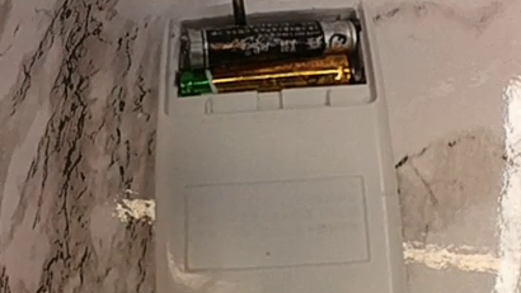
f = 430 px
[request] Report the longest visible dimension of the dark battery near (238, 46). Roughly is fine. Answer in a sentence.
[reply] The estimate for the length of the dark battery near (238, 46) is 43 mm.
